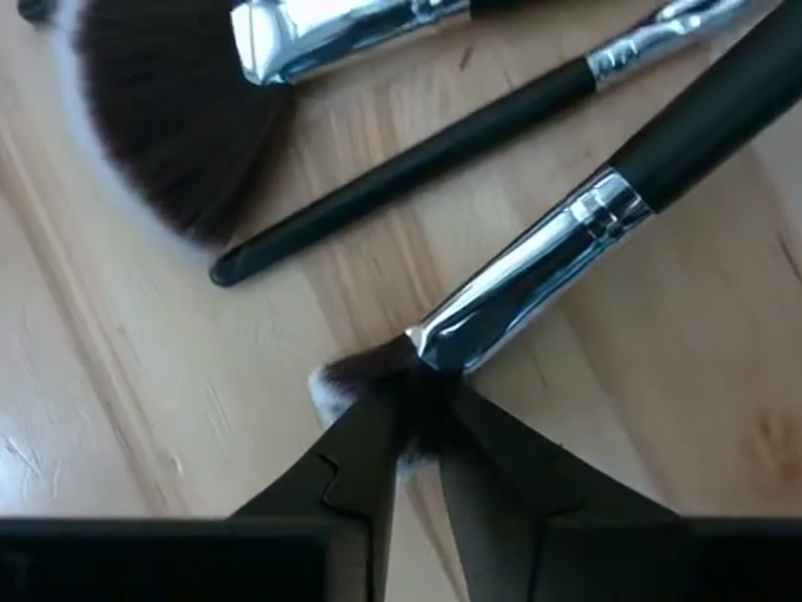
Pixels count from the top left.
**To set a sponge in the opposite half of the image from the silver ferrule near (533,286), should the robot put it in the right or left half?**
left

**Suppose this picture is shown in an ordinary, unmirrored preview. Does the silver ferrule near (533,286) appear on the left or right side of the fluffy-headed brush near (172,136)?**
right

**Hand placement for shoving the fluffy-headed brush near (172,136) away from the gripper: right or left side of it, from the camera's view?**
right

